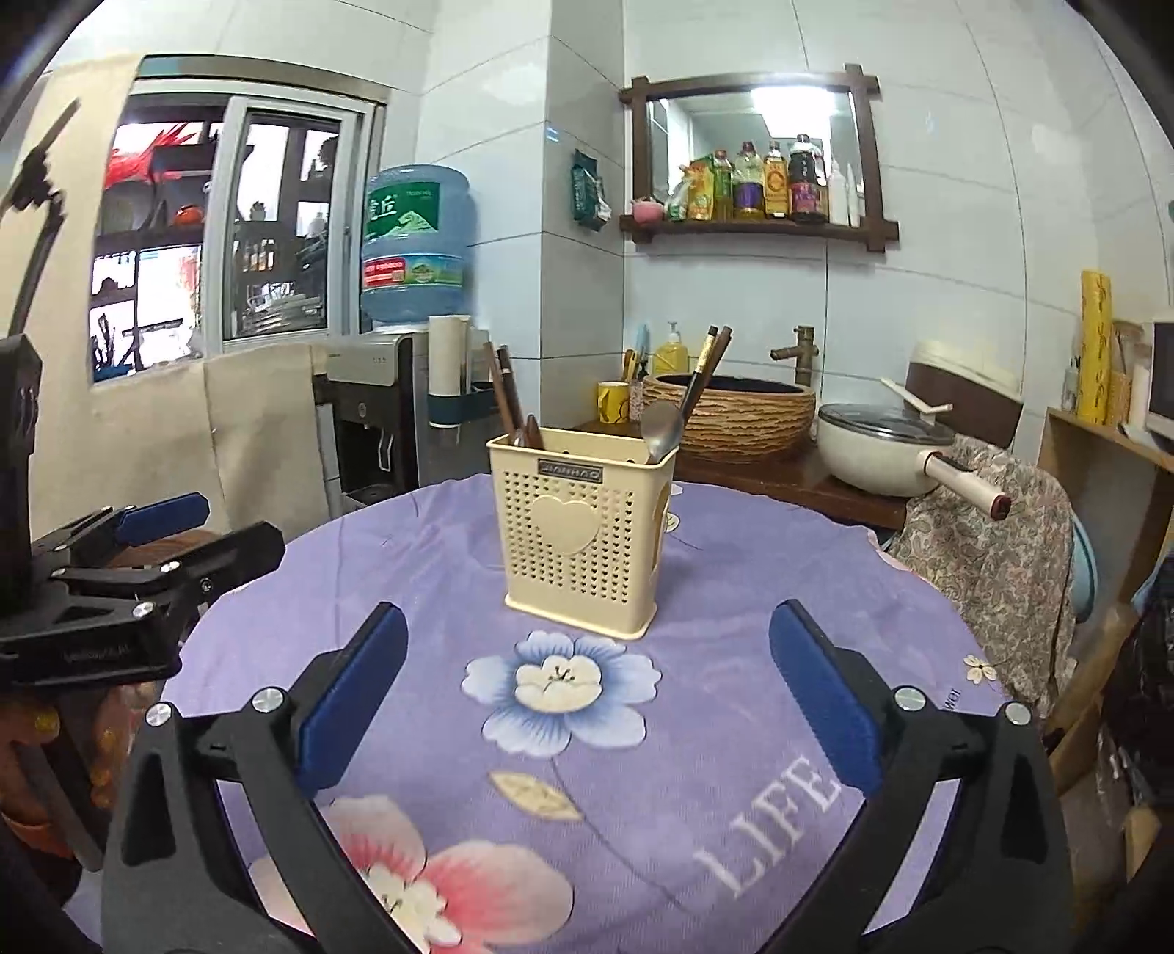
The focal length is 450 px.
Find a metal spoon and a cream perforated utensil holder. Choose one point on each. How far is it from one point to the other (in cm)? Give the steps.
Metal spoon: pixel (662, 425), depth ≈ 35.2 cm
Cream perforated utensil holder: pixel (580, 508), depth ≈ 33.9 cm
Difference in the image plane ≈ 9.0 cm
Depth difference = 35.2 − 33.9 = 1.3 cm
Total distance = √(difference in the image plane² + depth difference²) = √(9.0² + 1.3²) = 9.1 cm
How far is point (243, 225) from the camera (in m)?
0.791
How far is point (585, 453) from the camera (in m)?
0.400
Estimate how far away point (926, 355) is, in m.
0.751
